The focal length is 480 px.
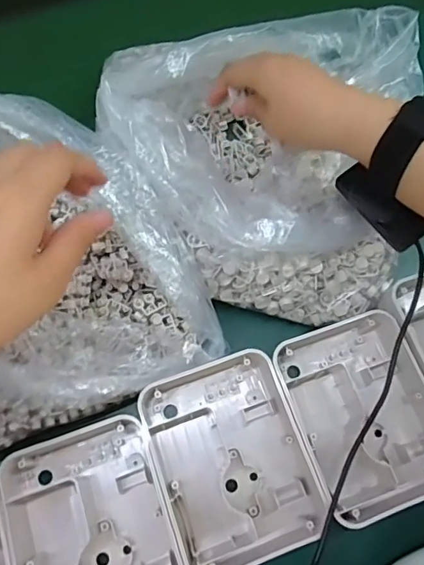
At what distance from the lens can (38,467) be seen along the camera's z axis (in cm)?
34.8

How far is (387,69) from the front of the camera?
15.94 inches

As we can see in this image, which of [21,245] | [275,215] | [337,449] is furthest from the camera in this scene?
[337,449]

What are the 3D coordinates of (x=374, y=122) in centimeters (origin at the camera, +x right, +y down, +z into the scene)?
(9.9, -9.8, 28.7)

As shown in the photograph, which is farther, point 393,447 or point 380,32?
point 380,32

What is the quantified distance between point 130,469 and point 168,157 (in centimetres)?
22.4

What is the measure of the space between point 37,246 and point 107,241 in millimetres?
145

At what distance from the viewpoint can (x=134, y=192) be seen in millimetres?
337

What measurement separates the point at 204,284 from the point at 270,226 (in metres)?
0.070

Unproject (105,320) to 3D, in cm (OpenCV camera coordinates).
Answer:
(-7.7, 2.7, 34.8)

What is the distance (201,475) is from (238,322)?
0.385ft

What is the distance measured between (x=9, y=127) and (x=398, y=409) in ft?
1.107

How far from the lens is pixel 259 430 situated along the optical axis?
360mm

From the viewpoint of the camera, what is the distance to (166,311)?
352mm

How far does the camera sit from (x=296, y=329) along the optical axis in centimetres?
38.2

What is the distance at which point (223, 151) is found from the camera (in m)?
0.431

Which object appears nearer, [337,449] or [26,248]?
[26,248]

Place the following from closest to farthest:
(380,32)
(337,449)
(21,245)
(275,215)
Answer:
(21,245), (275,215), (337,449), (380,32)

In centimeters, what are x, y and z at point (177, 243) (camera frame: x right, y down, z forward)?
(-2.6, -2.9, 35.2)

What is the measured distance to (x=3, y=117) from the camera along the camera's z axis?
295 mm

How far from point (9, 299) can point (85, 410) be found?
157 mm

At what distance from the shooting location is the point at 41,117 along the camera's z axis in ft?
1.020

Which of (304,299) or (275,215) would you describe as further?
(304,299)
